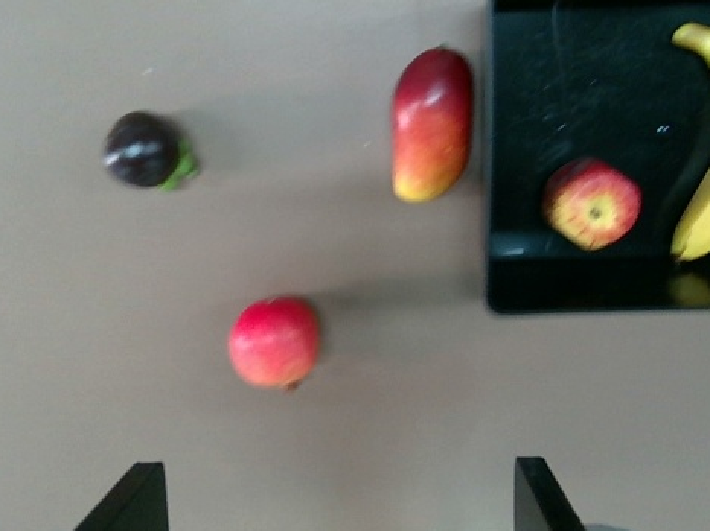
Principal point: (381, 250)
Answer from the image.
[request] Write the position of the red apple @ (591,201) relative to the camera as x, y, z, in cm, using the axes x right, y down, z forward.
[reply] 16.2, -3.7, 45.3
